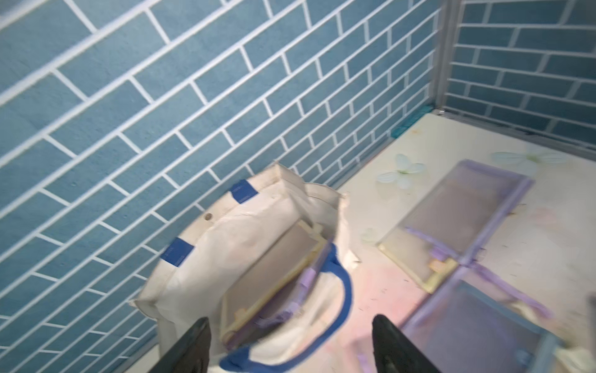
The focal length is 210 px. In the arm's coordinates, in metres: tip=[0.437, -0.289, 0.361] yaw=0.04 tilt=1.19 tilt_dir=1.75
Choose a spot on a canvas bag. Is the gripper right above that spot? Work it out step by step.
Canvas bag: pixel (246, 226)
Spot straight below the gripper: (358, 367)
Offset right in the picture ≈ -0.163 m
Offset up in the picture ≈ 0.204 m
Picture right, in the arm's axes = (cos(yaw), sin(yaw)) = (cos(0.04), sin(0.04)) = (0.999, 0.040)
Picture up, in the arm's axes = (-sin(yaw), cos(yaw)) = (-0.040, 0.999)
Move = offset right * picture right + offset up * picture up = -0.163 * (0.999, 0.040) + 0.204 * (-0.040, 0.999) = (-0.171, 0.197) m
New position = tip + move = (0.437, -0.289) + (-0.171, 0.197) = (0.266, -0.092) m
Distance to move = sqrt((-0.171)^2 + 0.197^2) = 0.261 m
Lined up (within 0.02 m)? 0.261 >= 0.02, so no
